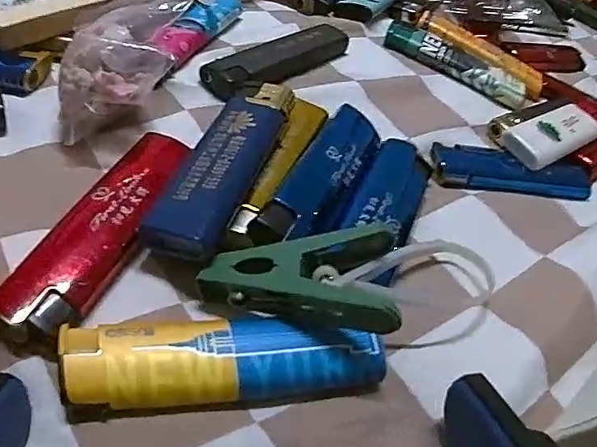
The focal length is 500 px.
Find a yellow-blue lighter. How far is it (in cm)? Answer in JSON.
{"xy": [223, 359], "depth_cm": 11.0}
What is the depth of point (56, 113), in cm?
17.4
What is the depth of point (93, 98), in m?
0.15
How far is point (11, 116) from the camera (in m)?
0.17
